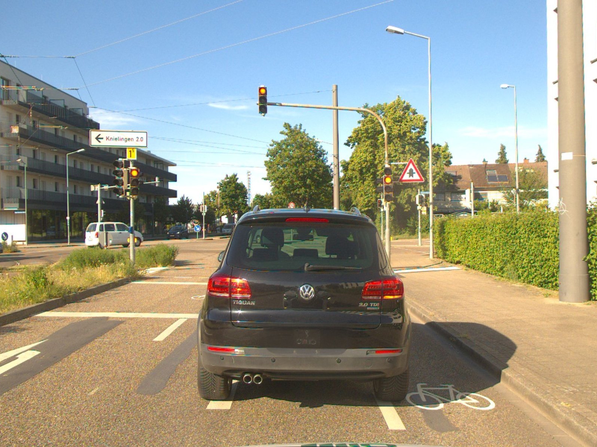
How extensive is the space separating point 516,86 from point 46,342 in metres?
28.9

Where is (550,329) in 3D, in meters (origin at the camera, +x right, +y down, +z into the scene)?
(3.38, 1.36, 7.96)

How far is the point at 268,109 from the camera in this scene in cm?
1939

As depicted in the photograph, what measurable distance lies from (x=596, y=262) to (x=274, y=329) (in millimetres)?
8154

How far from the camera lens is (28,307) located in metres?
10.3

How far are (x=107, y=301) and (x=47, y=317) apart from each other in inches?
87.4

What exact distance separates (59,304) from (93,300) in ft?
2.94

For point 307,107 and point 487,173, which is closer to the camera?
point 307,107

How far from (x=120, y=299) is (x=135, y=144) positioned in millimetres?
8330

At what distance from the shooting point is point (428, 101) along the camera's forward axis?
77.2ft

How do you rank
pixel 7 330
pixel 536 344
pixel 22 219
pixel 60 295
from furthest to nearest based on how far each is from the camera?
pixel 22 219 → pixel 60 295 → pixel 7 330 → pixel 536 344

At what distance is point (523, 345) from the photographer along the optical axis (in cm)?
711

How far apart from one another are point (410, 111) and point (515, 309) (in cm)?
4299

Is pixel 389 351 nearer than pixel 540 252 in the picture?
Yes

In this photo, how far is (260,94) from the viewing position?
63.5 feet

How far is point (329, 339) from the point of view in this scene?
4758mm

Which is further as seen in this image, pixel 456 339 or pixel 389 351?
pixel 456 339

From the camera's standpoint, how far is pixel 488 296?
1179 cm

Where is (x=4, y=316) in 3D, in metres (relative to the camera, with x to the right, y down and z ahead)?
(-4.40, 1.33, 9.16)

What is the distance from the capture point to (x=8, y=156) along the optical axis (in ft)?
191

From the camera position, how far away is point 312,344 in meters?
4.86

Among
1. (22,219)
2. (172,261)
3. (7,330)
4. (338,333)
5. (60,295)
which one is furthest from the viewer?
(22,219)

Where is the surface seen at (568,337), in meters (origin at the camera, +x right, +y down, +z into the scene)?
(3.40, 1.37, 7.48)
